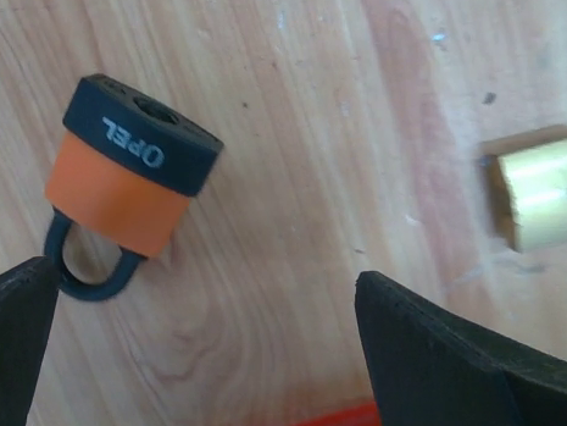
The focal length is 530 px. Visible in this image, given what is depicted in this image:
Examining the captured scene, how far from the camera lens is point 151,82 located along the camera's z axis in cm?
16.4

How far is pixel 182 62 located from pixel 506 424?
129 mm

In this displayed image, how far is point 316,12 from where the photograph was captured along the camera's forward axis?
6.23 inches

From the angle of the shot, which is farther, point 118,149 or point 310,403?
point 310,403

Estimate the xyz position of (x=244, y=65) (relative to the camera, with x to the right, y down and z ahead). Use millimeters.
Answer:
(-12, -45, 162)

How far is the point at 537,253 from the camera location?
0.581ft

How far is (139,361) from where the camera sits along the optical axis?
0.190 metres

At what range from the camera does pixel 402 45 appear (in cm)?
16.1

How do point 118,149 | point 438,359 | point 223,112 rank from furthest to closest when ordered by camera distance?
point 223,112 > point 118,149 > point 438,359

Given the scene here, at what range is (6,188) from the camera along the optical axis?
6.82 inches

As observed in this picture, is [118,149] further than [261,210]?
No

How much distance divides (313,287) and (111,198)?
7.4 cm

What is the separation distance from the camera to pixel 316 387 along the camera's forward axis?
0.628 feet

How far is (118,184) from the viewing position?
0.492ft

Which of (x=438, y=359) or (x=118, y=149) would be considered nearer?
(x=438, y=359)

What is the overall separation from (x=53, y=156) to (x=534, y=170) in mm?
148

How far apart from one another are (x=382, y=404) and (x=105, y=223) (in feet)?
0.299

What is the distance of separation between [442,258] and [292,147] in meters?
0.060

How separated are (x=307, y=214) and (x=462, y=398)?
0.299ft

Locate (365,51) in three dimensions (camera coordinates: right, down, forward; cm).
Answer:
(2.4, -4.8, 16.1)

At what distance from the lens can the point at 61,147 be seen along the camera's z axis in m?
0.154

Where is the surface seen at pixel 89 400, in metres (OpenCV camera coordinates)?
(-0.075, 0.073, 0.195)

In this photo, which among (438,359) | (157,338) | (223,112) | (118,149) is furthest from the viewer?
(157,338)
